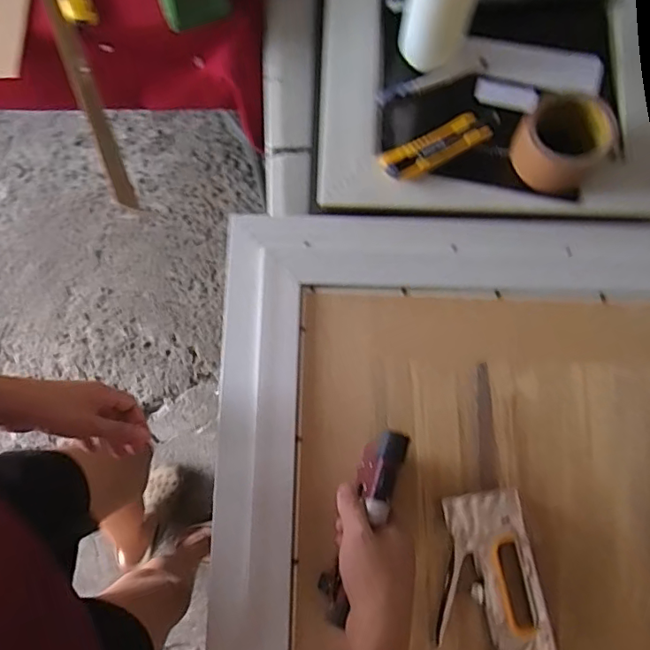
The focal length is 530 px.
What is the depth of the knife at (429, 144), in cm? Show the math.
Edge pixels: (385, 172), (487, 122)
Real size across the view ≈ 12.9 cm
Size in the image = sqrt((487 - 385)^2 + (172 - 122)^2) = 114 px
Distance from the camera = focal length * real size / size in the image = 530 * 12.9 / 114 = 60.0 cm
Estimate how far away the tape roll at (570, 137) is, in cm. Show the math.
Edge pixels: (509, 143), (617, 143)
Real size across the view ≈ 11.8 cm
Size in the image = 617 - 509 = 108 px
Distance from the camera = focal length * real size / size in the image = 530 * 11.8 / 108 = 57.9 cm
